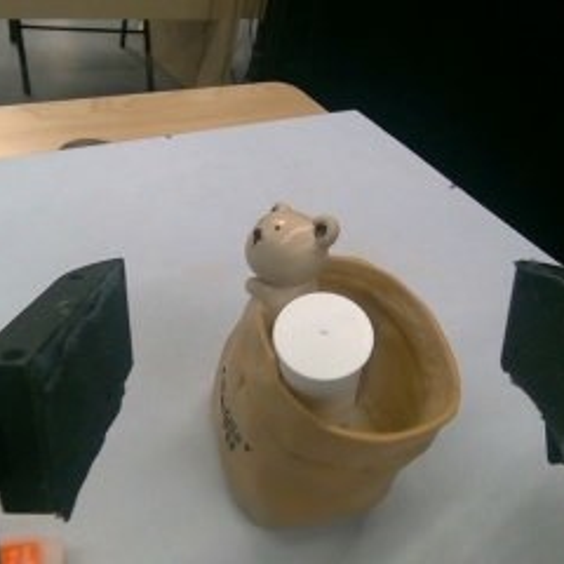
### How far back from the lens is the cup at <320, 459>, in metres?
About 0.150 metres from the camera.

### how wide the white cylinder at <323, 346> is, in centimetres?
Roughly 2.5 centimetres.

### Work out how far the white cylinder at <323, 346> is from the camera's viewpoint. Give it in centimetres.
Looks like 13.6 centimetres.

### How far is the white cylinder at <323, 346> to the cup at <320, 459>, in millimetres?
Approximately 38 millimetres.

